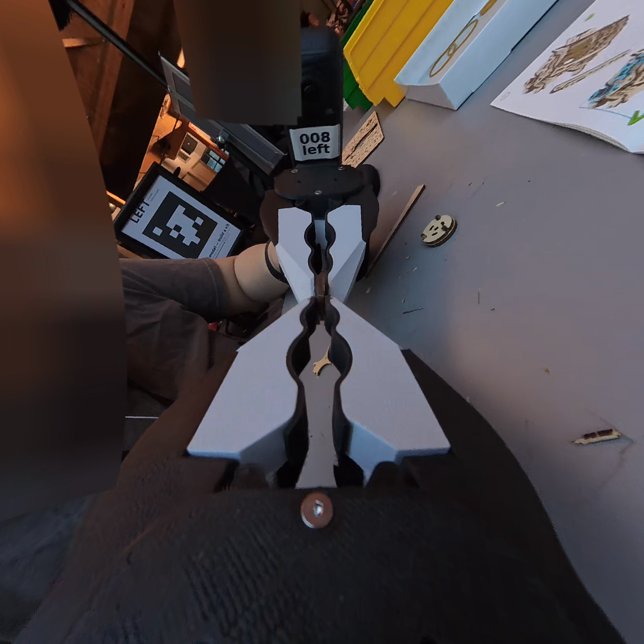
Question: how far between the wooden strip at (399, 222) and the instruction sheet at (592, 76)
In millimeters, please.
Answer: 140 millimeters.

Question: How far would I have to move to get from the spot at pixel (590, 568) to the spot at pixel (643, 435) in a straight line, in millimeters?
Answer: 44 millimeters.

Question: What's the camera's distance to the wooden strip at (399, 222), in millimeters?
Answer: 259 millimeters.

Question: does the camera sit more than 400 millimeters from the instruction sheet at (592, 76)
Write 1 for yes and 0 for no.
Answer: 0

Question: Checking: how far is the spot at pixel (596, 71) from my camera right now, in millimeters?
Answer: 163 millimeters.

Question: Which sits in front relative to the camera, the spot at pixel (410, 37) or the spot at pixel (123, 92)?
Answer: The spot at pixel (410, 37).

